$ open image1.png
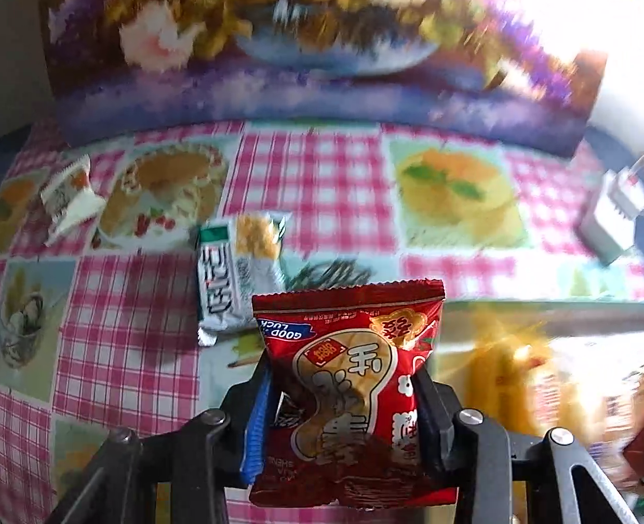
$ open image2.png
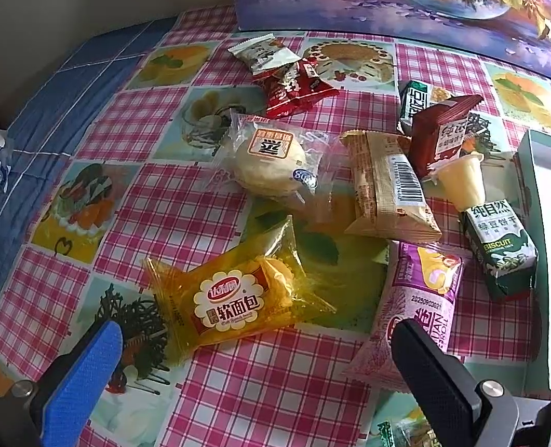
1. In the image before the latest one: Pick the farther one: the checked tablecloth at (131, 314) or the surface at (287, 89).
The surface at (287, 89) is farther.
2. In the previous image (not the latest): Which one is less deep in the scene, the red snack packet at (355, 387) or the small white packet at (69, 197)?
The red snack packet is the nearer one.
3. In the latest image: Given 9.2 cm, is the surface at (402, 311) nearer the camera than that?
no
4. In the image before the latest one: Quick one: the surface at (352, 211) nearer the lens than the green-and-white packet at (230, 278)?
no
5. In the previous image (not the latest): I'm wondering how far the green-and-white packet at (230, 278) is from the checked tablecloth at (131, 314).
Approximately 8.3 cm.
